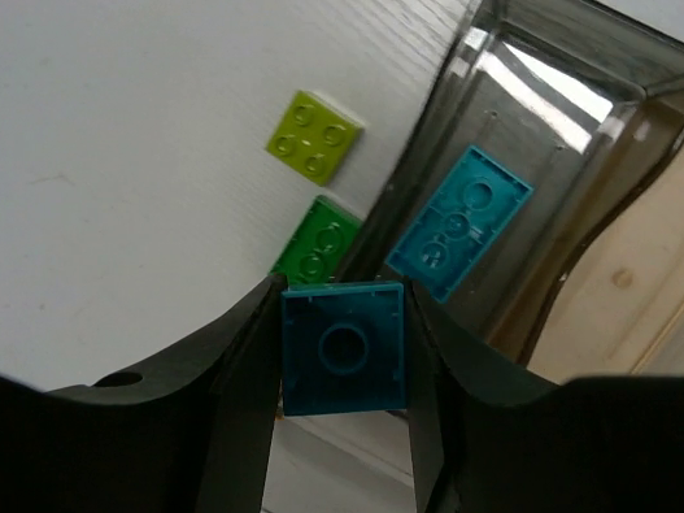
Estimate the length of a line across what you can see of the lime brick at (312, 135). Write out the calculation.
True size: about 3.4 cm
Edges: (282, 117), (346, 157)
Size in pixels = sqrt((346 - 282)^2 + (157 - 117)^2) = 75 px
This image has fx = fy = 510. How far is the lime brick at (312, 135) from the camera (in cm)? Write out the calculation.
Depth = focal length * true size / size in pixels = 510 * 3.4 / 75 = 23.1 cm
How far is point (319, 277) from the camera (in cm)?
24.9
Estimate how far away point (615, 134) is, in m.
0.222
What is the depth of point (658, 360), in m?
0.241
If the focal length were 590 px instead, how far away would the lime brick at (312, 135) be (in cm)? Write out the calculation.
Depth = focal length * true size / size in pixels = 590 * 3.4 / 75 = 26.7 cm
